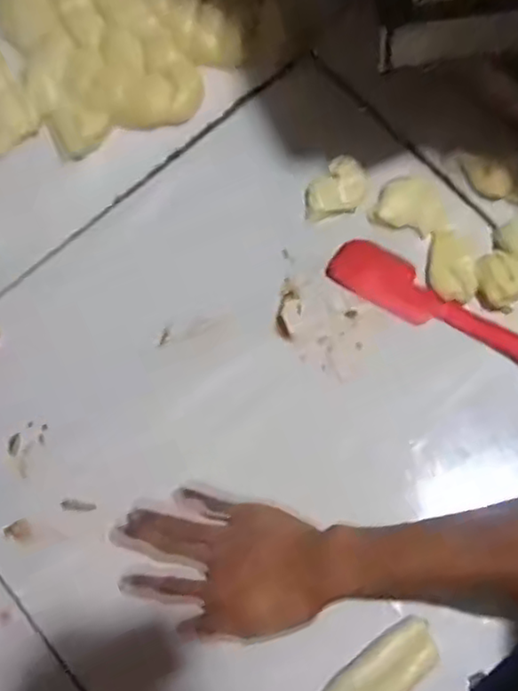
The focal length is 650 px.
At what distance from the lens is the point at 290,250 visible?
576 mm

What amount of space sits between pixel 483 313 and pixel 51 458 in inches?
14.67

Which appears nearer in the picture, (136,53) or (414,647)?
(414,647)

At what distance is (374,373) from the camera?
52.5 centimetres

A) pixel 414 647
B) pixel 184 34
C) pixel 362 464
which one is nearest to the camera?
pixel 414 647

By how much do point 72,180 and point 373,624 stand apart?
458 mm

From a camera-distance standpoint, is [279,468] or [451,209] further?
[451,209]

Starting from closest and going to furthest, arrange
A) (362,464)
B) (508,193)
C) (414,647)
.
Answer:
(414,647)
(362,464)
(508,193)

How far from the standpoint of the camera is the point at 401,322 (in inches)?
21.19

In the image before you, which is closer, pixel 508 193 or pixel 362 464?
pixel 362 464

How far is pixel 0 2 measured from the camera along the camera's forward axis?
2.197 feet

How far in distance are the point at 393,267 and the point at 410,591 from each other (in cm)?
26.5

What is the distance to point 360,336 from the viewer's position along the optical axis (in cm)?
53.6

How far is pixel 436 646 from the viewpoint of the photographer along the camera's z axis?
445mm

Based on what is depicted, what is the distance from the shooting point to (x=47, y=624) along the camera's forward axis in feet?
1.600

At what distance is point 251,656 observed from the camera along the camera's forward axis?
0.454 metres

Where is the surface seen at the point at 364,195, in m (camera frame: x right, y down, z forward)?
(0.093, -0.125, 0.576)

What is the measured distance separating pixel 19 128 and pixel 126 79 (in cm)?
10.5

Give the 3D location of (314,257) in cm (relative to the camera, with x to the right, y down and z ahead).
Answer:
(4.9, -7.2, 56.8)

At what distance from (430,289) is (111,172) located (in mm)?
302

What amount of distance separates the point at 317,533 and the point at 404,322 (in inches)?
7.38

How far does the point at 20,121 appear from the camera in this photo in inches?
24.74

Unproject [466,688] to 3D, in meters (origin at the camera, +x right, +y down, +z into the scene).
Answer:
(0.152, 0.251, 0.439)
